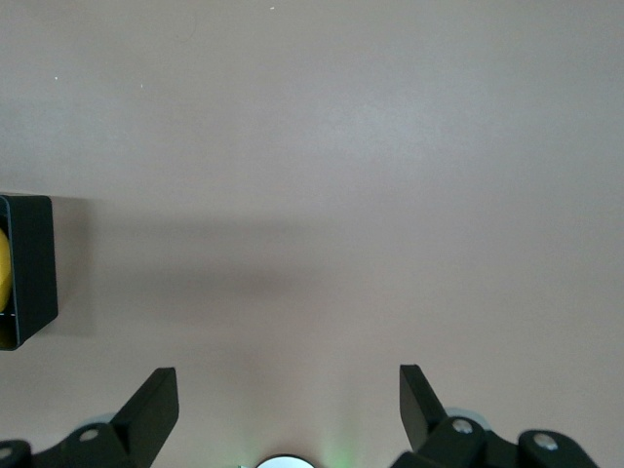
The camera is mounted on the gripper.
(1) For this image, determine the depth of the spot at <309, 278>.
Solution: around 65.8 cm
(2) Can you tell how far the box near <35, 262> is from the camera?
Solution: around 59.6 cm
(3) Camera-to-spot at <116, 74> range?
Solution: around 60.4 cm
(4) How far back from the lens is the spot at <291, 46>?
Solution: around 58.9 cm
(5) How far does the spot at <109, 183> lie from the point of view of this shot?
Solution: around 63.6 cm
